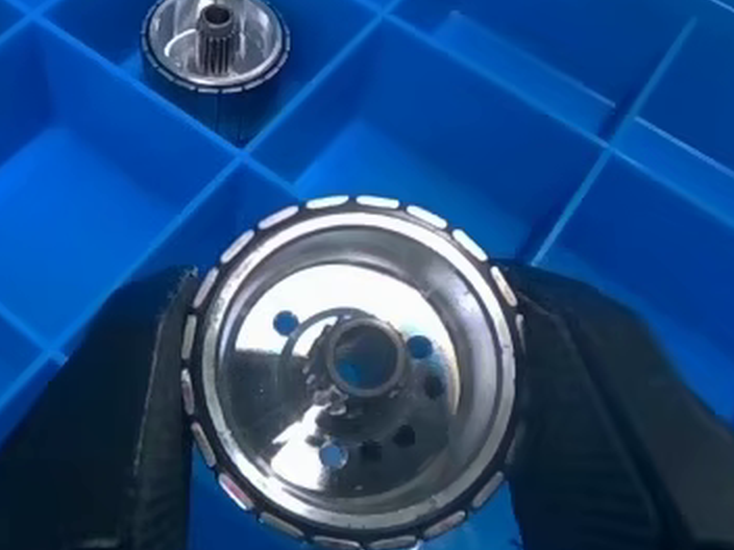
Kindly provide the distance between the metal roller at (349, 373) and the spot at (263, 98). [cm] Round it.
11 centimeters or so.
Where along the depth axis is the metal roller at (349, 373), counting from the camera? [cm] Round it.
I'd estimate 9 centimeters.
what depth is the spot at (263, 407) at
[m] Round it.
Somewhere near 0.09 meters.
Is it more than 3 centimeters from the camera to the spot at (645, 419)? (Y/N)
Y
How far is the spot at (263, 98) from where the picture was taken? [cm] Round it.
Roughly 19 centimeters.
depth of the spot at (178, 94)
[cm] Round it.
The spot at (178, 94) sits about 18 centimeters away.
